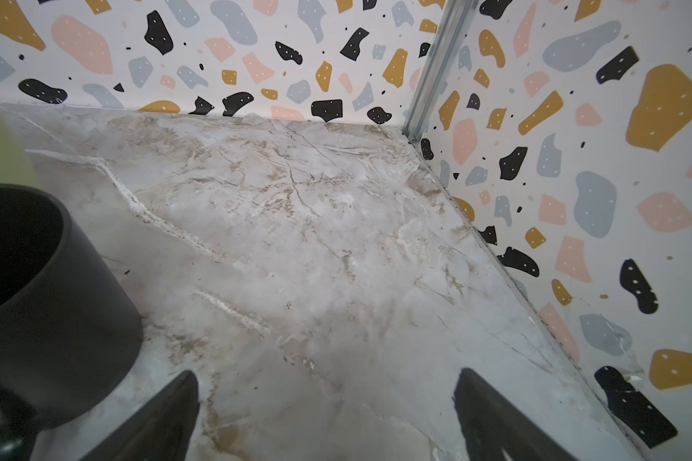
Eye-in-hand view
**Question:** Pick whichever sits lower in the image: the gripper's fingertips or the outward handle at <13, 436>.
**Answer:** In the image, the outward handle at <13, 436> appears lower than the gripper's fingertips.

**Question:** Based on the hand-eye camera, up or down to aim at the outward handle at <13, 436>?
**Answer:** In the wrist camera image, pointing straight at the outward handle at <13, 436> requires the gripper to move down.

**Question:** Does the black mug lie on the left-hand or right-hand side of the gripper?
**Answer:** In the photo, the black mug is found to the left of the gripper.

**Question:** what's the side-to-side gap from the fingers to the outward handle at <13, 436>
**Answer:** The left-right offset of the outward handle at <13, 436> with respect to the end effector is 16 cm to the left.

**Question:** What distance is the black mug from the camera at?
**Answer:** In this image, the depth of the black mug is roughly 12 cm.

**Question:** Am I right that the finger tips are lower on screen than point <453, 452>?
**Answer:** No.

